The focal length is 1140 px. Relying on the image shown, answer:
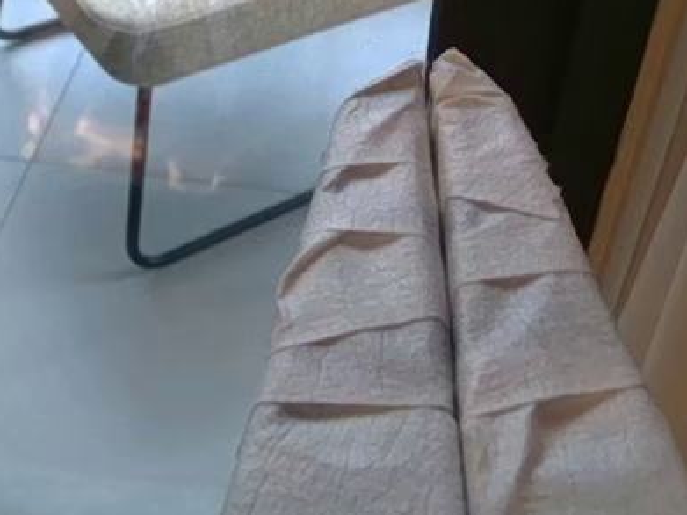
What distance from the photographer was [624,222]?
2.090 ft

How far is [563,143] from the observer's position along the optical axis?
63.1cm

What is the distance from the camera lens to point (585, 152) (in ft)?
2.08

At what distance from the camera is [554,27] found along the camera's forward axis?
1.993 feet
